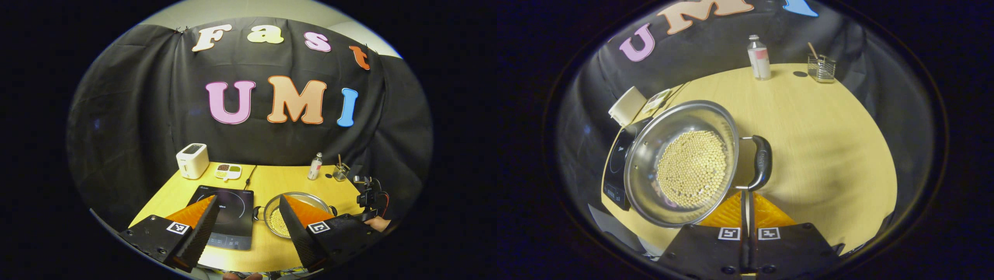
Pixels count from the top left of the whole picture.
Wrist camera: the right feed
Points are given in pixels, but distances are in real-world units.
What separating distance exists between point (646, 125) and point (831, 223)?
513mm

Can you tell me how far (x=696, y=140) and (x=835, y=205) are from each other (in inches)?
11.99

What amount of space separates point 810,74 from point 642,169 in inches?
23.86

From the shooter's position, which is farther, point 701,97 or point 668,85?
point 668,85

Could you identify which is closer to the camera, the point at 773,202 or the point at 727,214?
the point at 727,214

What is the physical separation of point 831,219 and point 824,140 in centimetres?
16.4

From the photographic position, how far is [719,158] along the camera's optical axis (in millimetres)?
226

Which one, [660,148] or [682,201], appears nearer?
[682,201]

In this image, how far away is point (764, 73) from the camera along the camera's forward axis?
1.126 feet

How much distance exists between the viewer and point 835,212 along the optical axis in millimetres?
132

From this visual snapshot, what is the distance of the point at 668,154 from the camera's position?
0.257 metres

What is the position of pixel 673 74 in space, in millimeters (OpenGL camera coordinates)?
(-368, 391, -460)

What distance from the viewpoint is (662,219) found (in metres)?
0.133

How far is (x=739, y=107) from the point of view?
30.8 centimetres

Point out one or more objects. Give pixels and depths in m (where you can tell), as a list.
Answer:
- wire holder (821, 67)
- yellow wooden table (827, 147): 0.199 m
- steel pot (681, 163): 0.237 m
- clear bottle (758, 58)
- induction cooktop (617, 156)
- dark looped handle (762, 161): 0.138 m

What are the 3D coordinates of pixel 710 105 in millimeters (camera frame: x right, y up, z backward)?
(-67, 79, -217)

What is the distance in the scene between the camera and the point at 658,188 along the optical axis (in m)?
0.213

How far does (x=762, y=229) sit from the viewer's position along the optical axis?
6.5cm
